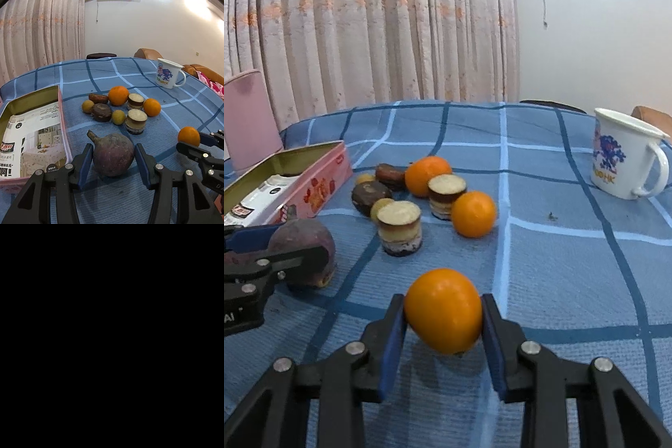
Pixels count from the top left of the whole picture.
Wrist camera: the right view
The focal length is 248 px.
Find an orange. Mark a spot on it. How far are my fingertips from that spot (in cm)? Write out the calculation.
Where the fingertips would meet: pixel (443, 308), depth ≈ 12.9 cm
Orange: pixel (443, 316), depth ≈ 9.6 cm
Ahead = object depth - fingertip depth = 9.6 - 12.9 = -3.3 cm
Right of the fingertips ≈ 0.0 cm
Down from the fingertips ≈ -0.5 cm
Distance = sqrt(ahead^2 + right^2 + down^2) = sqrt((-3.3)^2 + 0.0^2 + (-0.5)^2) = 3.3 cm
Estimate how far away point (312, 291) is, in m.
0.16
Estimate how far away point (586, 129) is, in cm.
33.7
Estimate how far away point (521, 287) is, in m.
0.15
